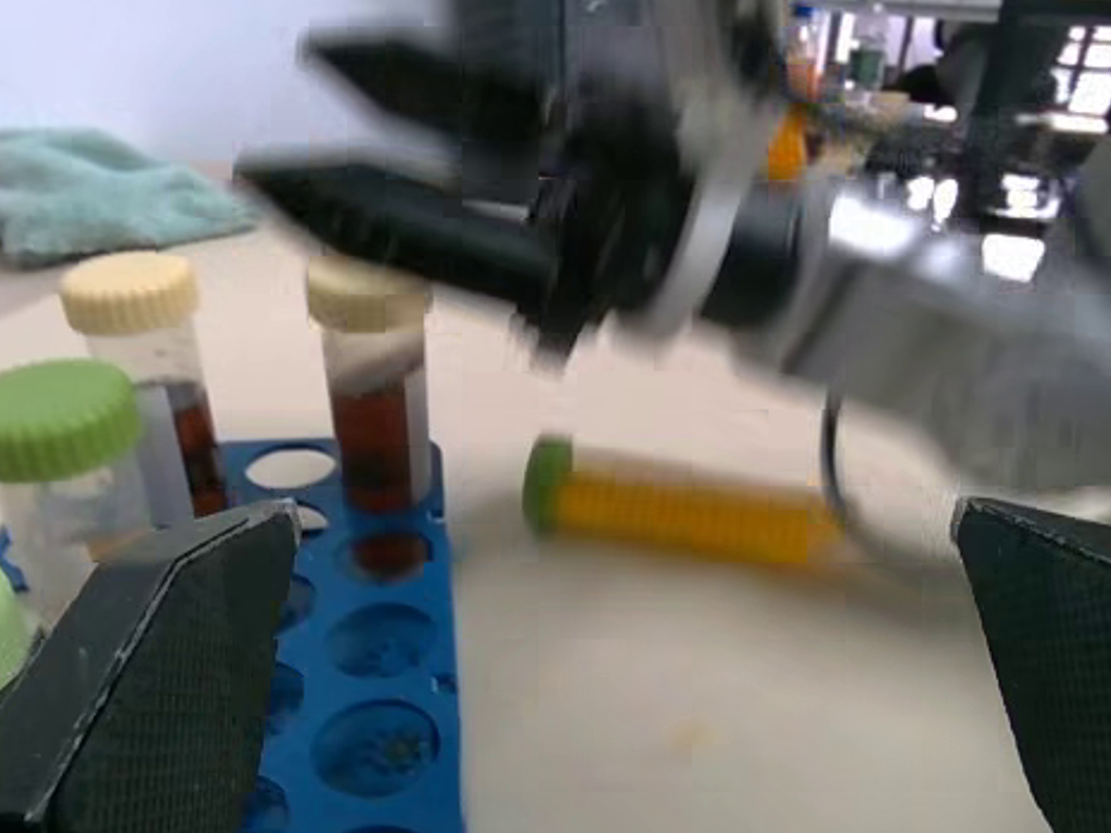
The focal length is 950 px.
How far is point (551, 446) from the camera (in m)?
0.348
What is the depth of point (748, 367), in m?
0.267
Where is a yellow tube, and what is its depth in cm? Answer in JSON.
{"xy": [611, 496], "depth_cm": 33.4}
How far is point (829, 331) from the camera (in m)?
0.249
